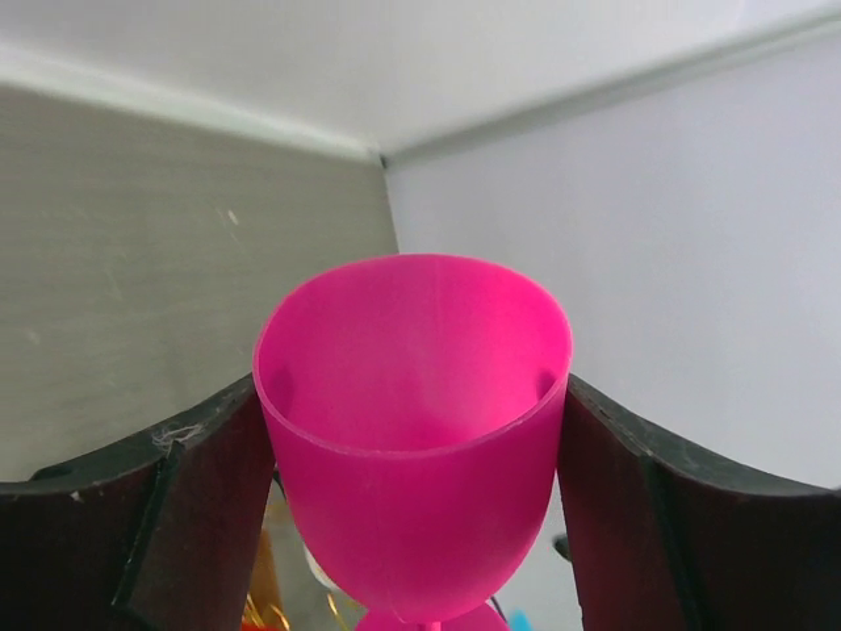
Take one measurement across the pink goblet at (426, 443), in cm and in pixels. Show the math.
Physical span ≈ 6.3 cm
Opposite edges: (272, 443), (559, 443)
Span in pixels = 559 − 272 = 287 px
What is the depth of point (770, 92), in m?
0.73
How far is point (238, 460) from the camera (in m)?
0.11
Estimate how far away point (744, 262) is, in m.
0.77
